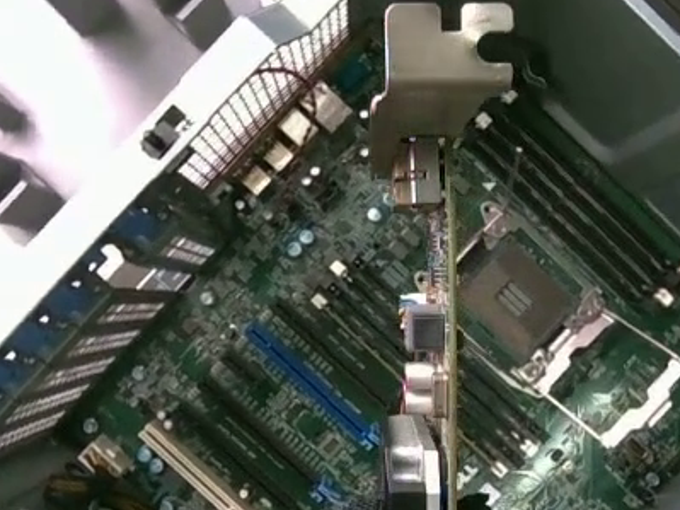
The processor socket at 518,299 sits 0.39 meters from the camera.
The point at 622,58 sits 0.28 meters from the camera.
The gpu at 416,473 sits 0.14 meters from the camera.
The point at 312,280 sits 0.39 meters from the camera.
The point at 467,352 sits 0.39 meters from the camera.
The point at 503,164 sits 0.39 meters from the camera.
